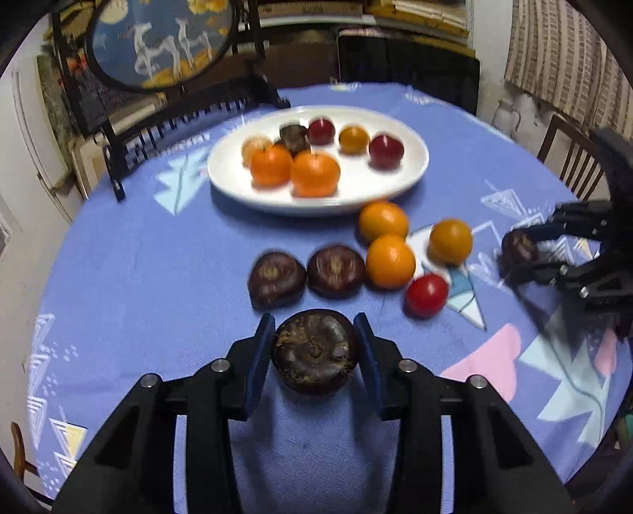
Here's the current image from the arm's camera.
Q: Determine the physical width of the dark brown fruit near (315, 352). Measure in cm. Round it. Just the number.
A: 4
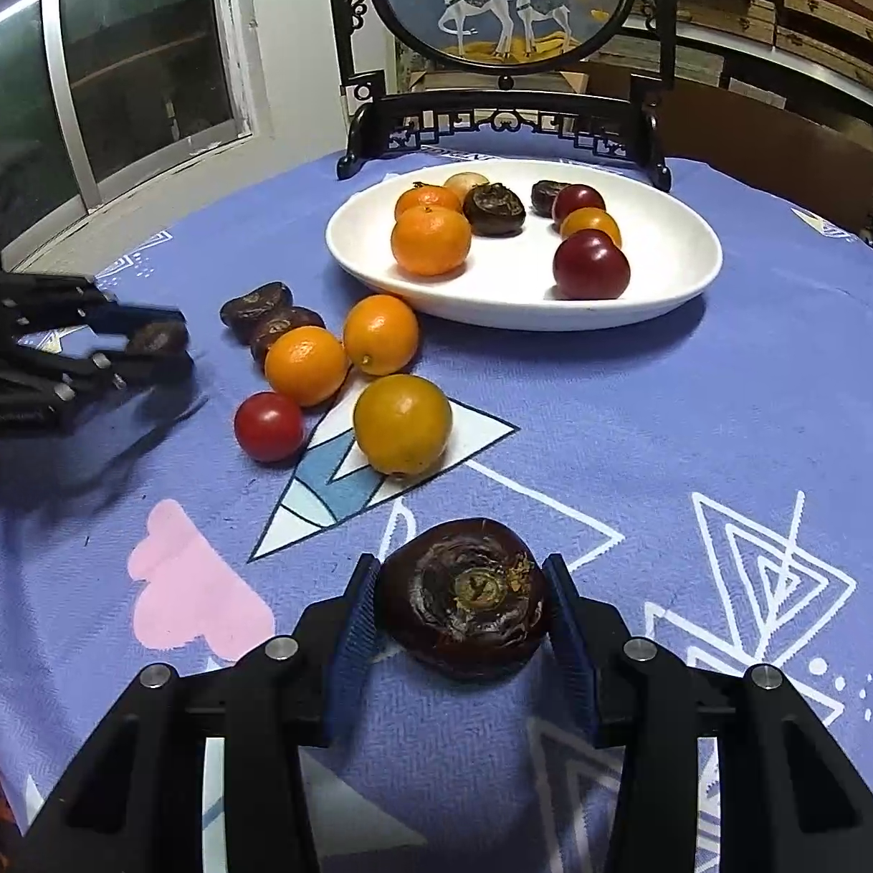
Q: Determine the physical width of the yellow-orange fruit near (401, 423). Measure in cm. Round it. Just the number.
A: 4
